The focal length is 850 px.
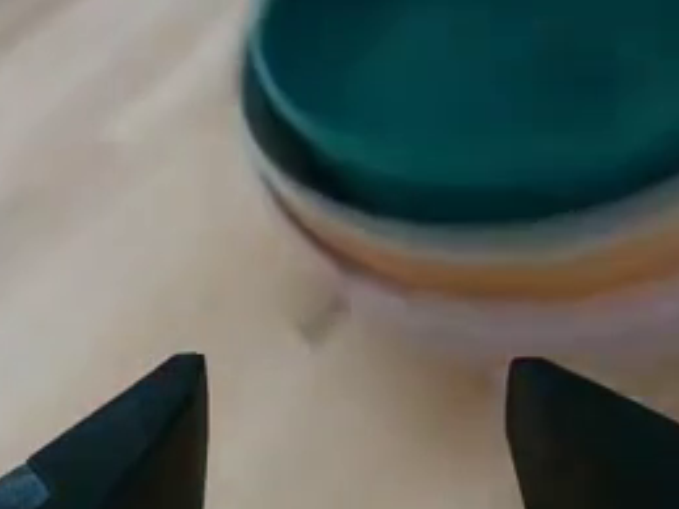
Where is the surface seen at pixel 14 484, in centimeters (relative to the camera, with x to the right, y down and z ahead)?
(-2.7, 1.9, 6.8)

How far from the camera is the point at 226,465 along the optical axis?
0.32m

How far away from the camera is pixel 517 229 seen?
8.36 inches

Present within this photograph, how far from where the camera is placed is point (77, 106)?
451mm

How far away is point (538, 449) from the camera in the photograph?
9.8cm

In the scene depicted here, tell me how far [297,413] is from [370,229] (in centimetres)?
12.3

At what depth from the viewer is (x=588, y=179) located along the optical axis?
0.665 feet

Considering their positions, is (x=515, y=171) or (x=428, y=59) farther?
(x=428, y=59)

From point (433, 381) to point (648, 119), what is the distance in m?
0.14

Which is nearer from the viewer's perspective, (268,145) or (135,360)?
(268,145)

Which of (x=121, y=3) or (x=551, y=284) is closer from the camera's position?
(x=551, y=284)

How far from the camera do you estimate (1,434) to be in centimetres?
35.2

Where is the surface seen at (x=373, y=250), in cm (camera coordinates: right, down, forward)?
(0.9, -0.1, 23.1)

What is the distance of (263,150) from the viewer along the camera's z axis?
253 millimetres

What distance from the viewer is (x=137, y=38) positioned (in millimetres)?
469

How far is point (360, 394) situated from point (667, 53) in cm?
16.3
